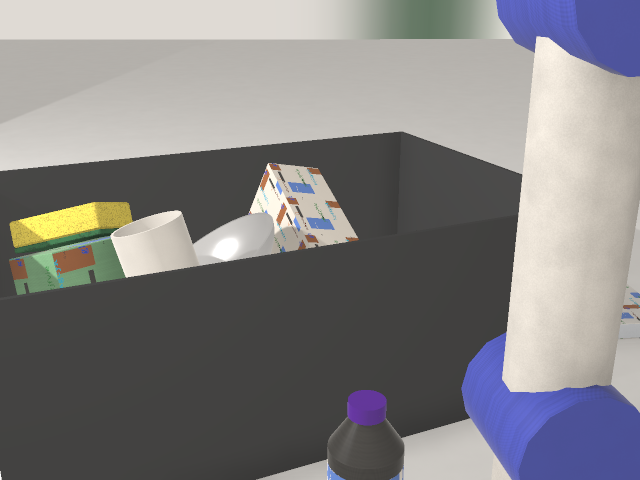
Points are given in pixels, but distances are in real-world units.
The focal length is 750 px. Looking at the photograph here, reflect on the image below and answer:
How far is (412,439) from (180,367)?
266 millimetres

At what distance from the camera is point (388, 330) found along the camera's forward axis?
0.716 meters

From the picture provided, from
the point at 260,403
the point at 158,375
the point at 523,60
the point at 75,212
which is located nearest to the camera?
the point at 158,375

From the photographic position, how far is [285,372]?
26.76 inches

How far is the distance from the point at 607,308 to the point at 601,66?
0.425 feet

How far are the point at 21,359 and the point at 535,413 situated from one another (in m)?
0.380

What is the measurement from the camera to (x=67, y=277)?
729 millimetres

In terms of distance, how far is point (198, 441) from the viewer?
663 mm

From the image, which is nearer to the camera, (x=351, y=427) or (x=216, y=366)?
(x=351, y=427)

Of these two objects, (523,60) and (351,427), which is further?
(523,60)

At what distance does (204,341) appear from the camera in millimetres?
635

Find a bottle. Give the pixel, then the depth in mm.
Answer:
[365, 442], 573 mm

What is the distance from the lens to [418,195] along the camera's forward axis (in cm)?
110.0

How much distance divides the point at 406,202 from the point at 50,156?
3.701ft

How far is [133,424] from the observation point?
63.0cm

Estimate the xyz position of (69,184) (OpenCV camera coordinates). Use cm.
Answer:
(-31.1, -6.9, 93.6)

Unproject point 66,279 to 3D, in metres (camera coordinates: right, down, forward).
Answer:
(-0.245, 0.038, 0.728)

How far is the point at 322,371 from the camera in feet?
2.288
